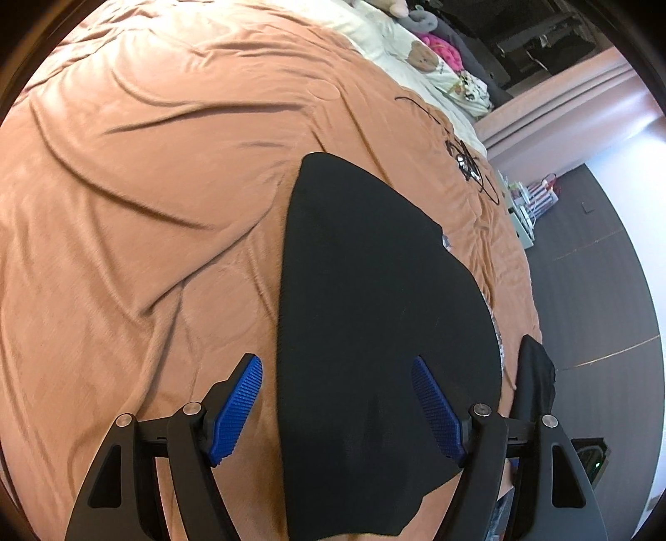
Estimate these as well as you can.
(1) Let me know the depth of the tan blanket at (146,187). Answer in centimetres. Leave out the unit.
Solution: 14
(2) Quick one: depth of the point at (533,329) (centimetres)? Leave out the unit.
Solution: 55
(3) What's the range from the camera to the point at (489,153) (centimetres)? Leave out the unit.
Solution: 118
(4) At what distance from the camera does the point at (512,167) appear (centimetres)? Leave out the unit.
Solution: 120
(5) Is it the point at (469,86) or the point at (248,140) that's farther from the camera?
Solution: point at (469,86)
(6) In this picture, how far from the camera is the point at (433,372) (centimetres)? Leave out the unit.
Solution: 9
(7) how about the point at (495,253), is it farther than 59 centimetres from the camera
Answer yes or no.
Solution: no
